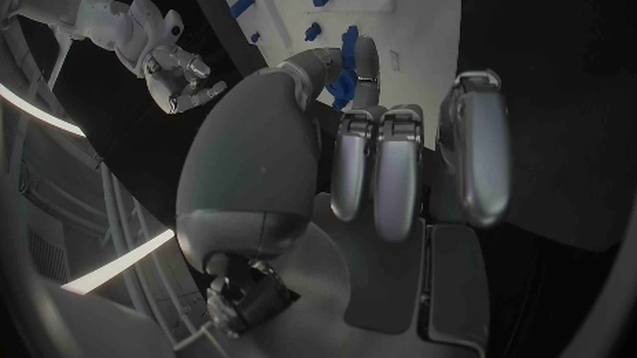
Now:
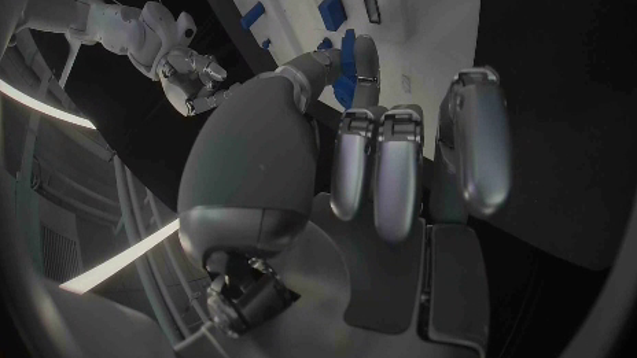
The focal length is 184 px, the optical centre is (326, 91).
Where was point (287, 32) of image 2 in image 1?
[276, 20]
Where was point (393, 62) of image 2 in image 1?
[381, 38]
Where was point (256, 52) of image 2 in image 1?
[243, 48]
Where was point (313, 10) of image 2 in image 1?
out of view
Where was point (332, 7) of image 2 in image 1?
out of view
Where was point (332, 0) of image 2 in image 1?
out of view
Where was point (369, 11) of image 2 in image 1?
out of view
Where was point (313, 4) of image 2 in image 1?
out of view
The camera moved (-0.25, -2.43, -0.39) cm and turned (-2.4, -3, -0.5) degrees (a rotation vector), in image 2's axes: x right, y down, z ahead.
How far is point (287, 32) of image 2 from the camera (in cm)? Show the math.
In image 1: (276, 20)
Lens distortion: too large to triangulate
Depth: about 25.8 cm
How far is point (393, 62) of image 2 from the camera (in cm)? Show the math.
In image 1: (381, 38)
Lens distortion: too large to triangulate
Depth: about 16.3 cm
